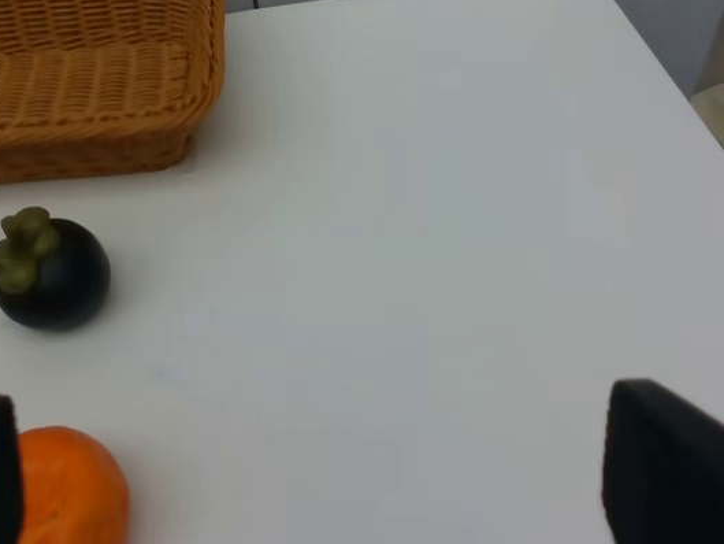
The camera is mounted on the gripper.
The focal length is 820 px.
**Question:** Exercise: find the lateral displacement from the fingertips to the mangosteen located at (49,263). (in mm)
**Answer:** About 128 millimetres to the left, I think.

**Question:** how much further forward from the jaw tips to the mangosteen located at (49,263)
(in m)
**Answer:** Something like 0.302 metres.

